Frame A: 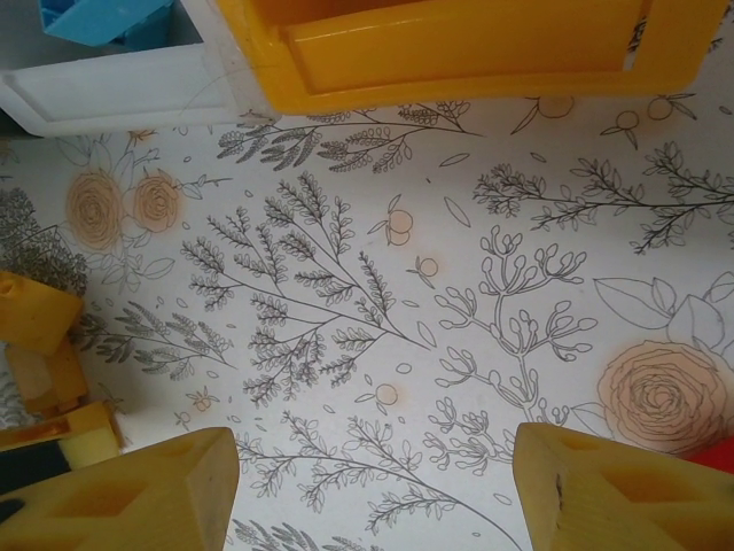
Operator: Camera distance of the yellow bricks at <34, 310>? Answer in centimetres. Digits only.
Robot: 22.1
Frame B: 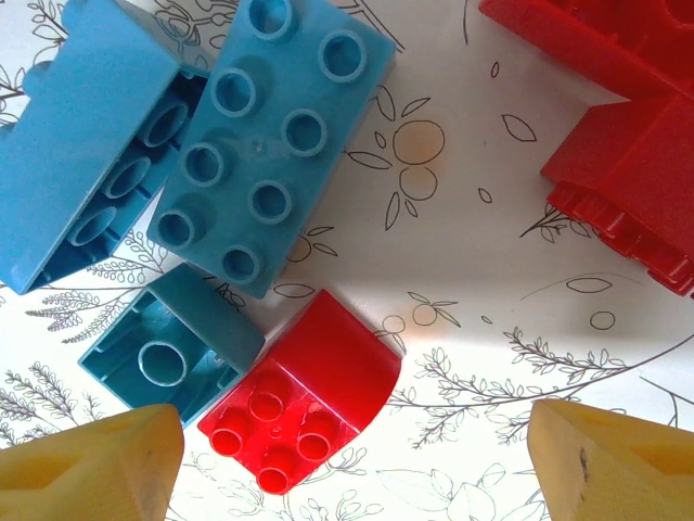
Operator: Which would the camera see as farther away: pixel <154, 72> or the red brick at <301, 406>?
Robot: red brick at <301, 406>
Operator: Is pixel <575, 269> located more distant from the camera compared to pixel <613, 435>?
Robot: yes
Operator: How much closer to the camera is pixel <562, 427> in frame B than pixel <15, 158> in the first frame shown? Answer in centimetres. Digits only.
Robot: 16.1
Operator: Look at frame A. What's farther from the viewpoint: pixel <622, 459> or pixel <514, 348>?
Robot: pixel <514, 348>
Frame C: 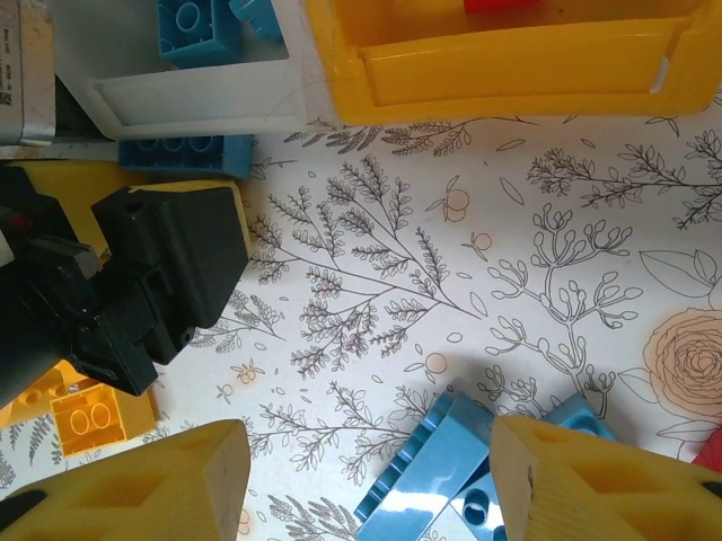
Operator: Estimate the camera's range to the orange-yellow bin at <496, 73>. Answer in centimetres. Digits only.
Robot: 14.4
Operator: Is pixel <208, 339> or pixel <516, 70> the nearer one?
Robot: pixel <516, 70>
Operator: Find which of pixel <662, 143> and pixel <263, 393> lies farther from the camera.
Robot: pixel <263, 393>
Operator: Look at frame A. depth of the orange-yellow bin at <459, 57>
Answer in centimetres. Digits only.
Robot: 12.0
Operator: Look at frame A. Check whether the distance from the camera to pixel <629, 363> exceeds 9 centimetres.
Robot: yes
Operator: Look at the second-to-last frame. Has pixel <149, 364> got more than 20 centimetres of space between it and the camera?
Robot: no
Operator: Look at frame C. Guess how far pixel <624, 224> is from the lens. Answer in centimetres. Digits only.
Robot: 16.4
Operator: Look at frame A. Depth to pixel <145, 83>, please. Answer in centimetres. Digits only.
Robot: 15.5
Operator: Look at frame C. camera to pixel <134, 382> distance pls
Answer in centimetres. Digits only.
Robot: 15.4
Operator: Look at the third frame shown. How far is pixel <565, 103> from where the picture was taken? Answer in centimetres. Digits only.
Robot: 14.4
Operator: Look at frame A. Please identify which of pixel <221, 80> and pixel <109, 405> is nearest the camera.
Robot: pixel <221, 80>
